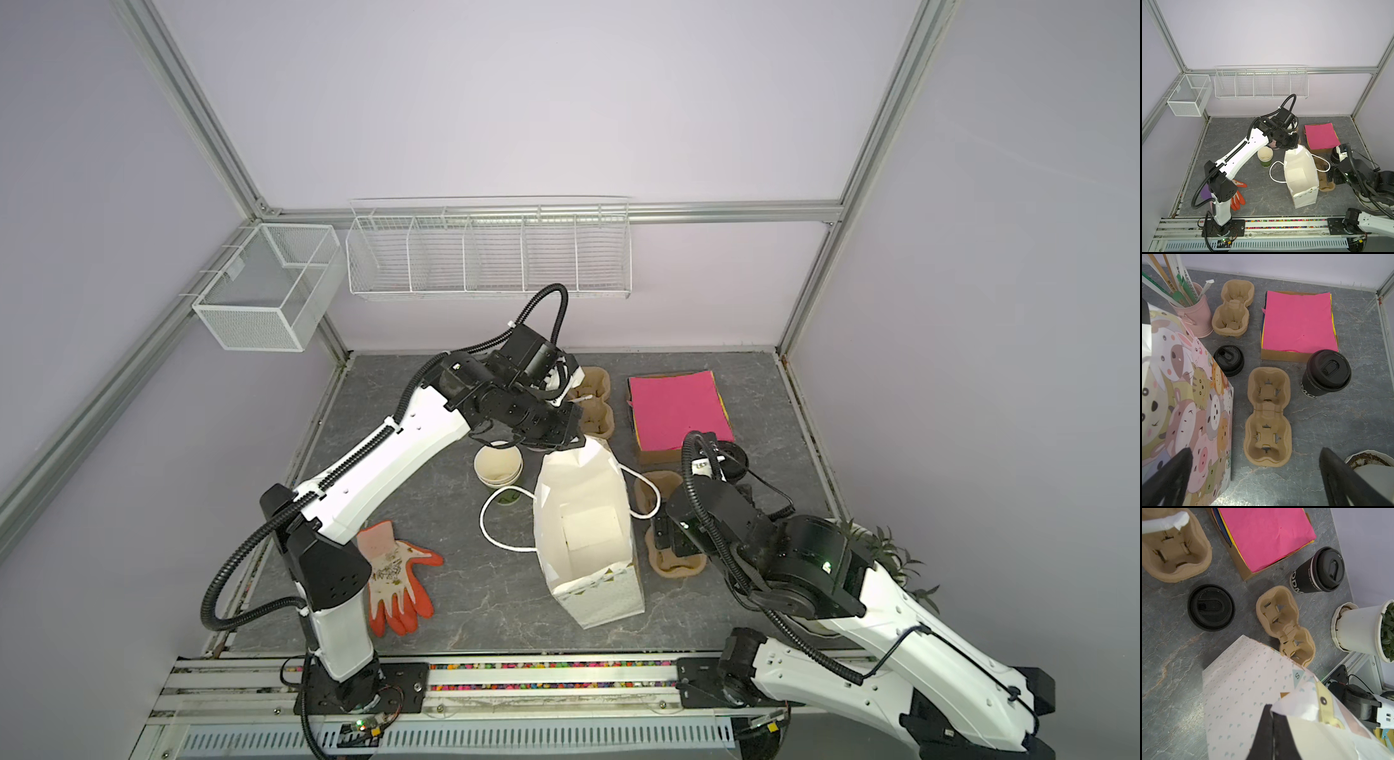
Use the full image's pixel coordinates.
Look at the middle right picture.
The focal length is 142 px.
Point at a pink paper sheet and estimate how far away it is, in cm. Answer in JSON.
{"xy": [1297, 321], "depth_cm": 42.6}
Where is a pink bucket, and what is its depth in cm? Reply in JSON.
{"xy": [1194, 317], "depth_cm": 39.2}
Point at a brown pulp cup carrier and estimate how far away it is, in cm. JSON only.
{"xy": [1267, 415], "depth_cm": 33.4}
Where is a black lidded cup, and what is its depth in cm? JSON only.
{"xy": [1325, 373], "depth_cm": 29.0}
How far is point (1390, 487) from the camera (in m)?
0.21
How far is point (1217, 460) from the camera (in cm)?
22.5
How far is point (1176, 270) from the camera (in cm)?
33.4
